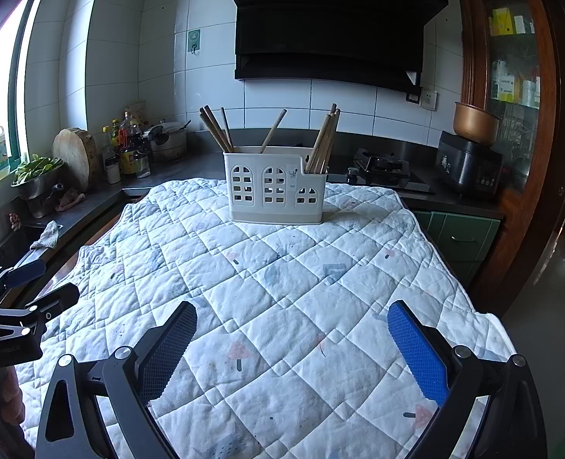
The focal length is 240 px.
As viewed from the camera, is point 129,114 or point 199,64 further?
point 199,64

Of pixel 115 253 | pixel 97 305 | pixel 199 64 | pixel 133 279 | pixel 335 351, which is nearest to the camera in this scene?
pixel 335 351

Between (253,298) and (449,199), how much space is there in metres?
0.794

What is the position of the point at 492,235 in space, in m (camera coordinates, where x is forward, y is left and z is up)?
(0.707, -0.884, -0.015)

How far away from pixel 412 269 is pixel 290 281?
207mm

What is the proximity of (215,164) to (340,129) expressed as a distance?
2.082 ft

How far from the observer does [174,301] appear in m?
0.291

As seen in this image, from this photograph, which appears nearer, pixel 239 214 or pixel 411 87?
pixel 239 214

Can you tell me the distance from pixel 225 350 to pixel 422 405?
0.730ft

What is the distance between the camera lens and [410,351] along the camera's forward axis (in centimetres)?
7.6

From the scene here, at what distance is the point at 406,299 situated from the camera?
0.294m

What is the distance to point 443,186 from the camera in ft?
2.707

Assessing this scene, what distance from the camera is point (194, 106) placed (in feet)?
3.556

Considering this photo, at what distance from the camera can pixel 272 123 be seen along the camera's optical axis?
1.117 metres

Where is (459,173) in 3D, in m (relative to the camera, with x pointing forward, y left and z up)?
(0.726, -0.695, 0.229)

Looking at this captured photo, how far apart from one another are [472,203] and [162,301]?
1.026 meters

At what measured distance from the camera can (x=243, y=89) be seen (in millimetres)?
1030

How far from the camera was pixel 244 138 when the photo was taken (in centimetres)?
114.1

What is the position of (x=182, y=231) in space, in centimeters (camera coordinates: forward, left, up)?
(44.6, 20.1, -0.3)

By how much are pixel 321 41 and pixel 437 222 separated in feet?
2.970

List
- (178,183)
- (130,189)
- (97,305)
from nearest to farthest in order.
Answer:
(97,305)
(178,183)
(130,189)

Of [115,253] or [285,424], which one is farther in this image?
[115,253]

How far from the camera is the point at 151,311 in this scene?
0.272m
